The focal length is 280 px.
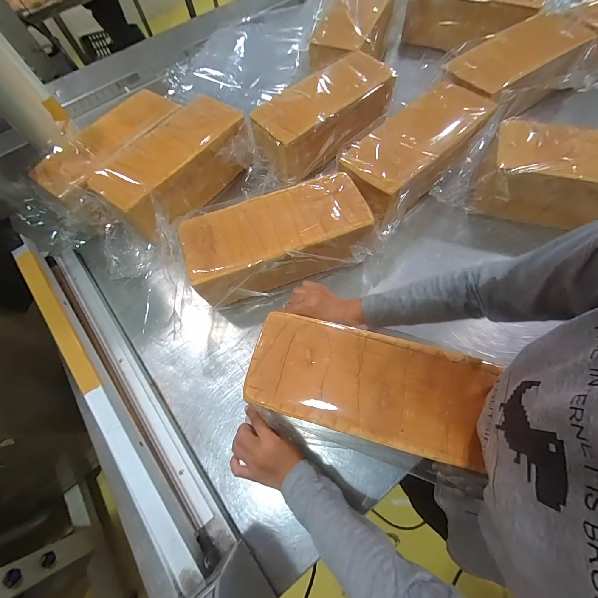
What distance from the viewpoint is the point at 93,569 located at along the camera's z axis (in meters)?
0.973

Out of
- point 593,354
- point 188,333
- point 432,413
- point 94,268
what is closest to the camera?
point 593,354

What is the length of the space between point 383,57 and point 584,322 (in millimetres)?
1002

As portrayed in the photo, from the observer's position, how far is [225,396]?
0.514 meters

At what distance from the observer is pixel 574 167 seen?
48.5 centimetres

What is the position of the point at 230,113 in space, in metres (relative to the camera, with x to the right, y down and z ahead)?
(-0.155, -0.423, 0.634)

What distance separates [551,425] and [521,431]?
3.4 centimetres

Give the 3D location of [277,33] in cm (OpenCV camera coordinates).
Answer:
(-6.2, -77.0, 80.7)

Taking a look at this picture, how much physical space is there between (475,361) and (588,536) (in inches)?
9.34

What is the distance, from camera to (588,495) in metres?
0.171

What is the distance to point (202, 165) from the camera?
601 millimetres

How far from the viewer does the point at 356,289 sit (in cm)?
58.5

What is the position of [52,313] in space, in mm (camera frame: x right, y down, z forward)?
(-428, 26, 484)

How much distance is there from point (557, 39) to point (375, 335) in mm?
914

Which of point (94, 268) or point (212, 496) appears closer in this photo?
point (212, 496)

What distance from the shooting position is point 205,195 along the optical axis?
0.680 m

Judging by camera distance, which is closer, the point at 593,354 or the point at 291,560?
the point at 593,354

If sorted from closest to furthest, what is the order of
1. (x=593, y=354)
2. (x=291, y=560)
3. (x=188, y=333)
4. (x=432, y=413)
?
(x=593, y=354), (x=432, y=413), (x=291, y=560), (x=188, y=333)

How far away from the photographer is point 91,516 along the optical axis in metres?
1.054

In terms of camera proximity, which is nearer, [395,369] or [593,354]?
[593,354]

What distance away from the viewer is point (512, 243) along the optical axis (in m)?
0.607

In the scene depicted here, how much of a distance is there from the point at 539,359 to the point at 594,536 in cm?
13.2

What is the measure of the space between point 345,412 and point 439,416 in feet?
0.398
